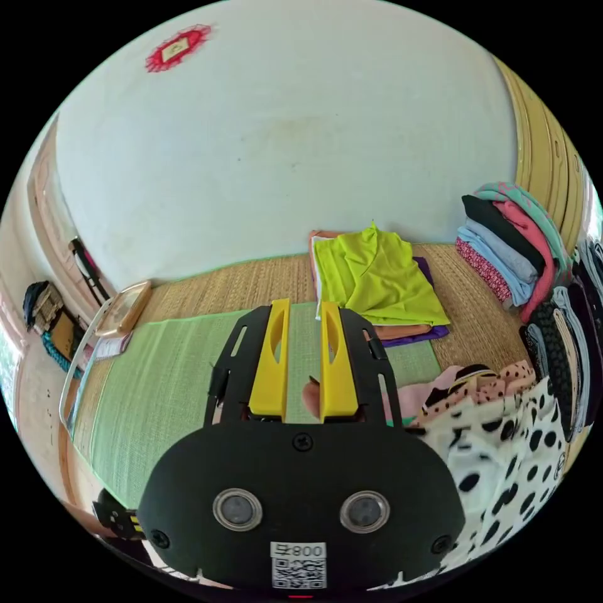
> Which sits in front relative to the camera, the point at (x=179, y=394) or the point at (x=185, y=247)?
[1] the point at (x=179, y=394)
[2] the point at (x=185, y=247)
1
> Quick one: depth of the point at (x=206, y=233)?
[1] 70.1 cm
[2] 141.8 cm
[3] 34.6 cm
1
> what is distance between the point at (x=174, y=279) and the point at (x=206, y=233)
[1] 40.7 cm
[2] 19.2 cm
1
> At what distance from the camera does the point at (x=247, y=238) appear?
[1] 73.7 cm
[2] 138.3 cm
1
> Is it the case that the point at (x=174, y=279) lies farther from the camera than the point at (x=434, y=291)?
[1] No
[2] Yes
2
